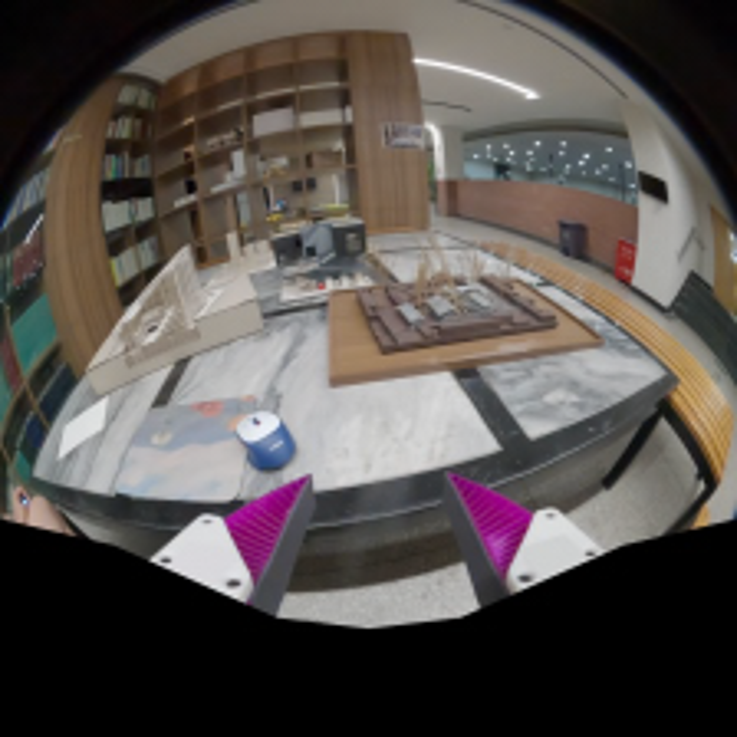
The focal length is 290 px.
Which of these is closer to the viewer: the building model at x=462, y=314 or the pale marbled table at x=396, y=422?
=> the pale marbled table
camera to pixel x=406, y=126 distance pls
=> 209.2 cm
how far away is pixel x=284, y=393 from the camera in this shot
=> 47.4 cm
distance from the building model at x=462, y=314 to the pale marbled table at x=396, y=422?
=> 30.4 cm
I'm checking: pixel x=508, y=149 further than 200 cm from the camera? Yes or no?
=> yes
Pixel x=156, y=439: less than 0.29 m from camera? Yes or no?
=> no
